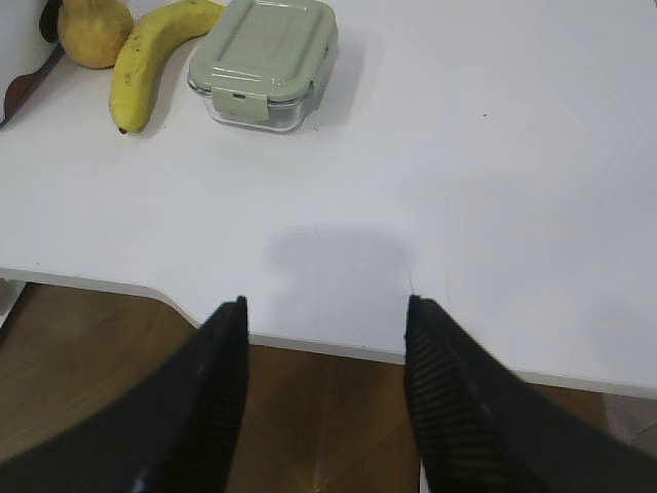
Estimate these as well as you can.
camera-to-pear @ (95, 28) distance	452 mm
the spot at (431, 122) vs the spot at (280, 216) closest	the spot at (280, 216)
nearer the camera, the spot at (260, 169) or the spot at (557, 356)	the spot at (557, 356)
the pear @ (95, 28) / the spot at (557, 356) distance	458 mm
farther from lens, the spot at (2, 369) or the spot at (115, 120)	the spot at (2, 369)
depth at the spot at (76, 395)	1096 mm
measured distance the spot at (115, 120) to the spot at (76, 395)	893 mm
